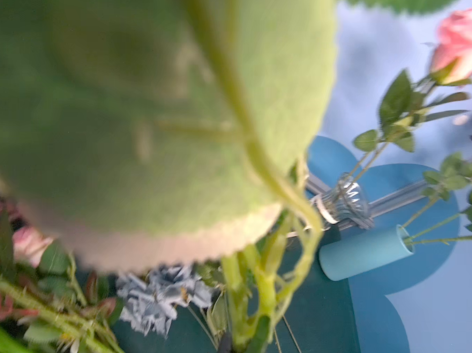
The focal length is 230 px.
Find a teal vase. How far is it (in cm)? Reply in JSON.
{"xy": [374, 249], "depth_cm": 54.3}
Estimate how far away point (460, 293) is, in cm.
54.6
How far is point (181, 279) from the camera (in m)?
0.312
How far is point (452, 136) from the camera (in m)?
0.563
